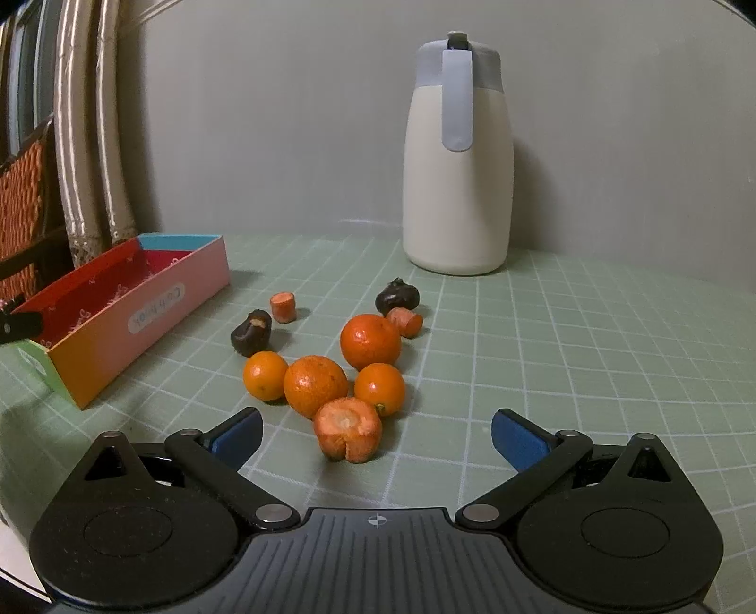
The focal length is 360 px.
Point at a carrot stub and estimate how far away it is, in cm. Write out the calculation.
Location: (282, 303)
Edges: (281, 292), (284, 323)
Size in pixels = sqrt((284 - 281)^2 + (323 - 292)^2) = 31 px
Real size: about 2.7 cm
Distance = focal length * real size / size in pixels = 360 * 2.7 / 31 = 31.4 cm
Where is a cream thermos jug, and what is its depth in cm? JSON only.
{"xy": [458, 146], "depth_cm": 27.1}
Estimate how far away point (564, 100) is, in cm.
36.0
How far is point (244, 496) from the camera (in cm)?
6.2
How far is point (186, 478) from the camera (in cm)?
7.1
